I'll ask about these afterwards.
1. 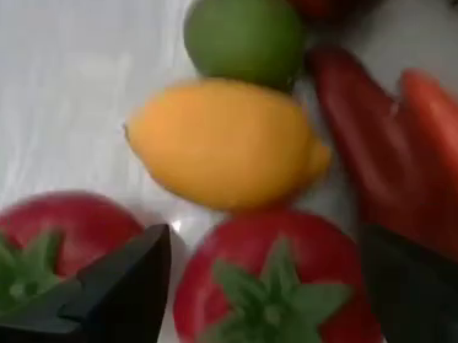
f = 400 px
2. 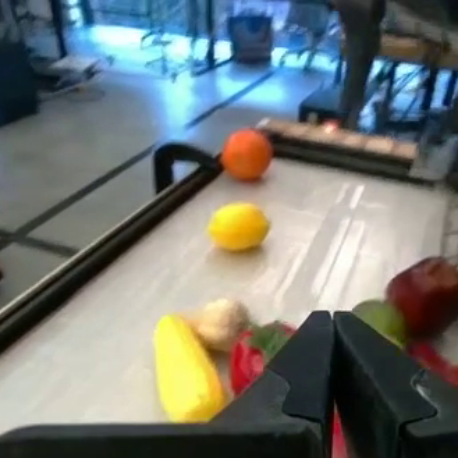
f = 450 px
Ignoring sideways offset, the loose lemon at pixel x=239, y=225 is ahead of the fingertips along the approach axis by 38.6 centimeters.
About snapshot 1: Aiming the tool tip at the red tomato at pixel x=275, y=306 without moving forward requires 0.4 centimeters right and 2.3 centimeters down.
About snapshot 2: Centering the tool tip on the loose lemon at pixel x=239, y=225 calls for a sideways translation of 6.7 centimeters left.
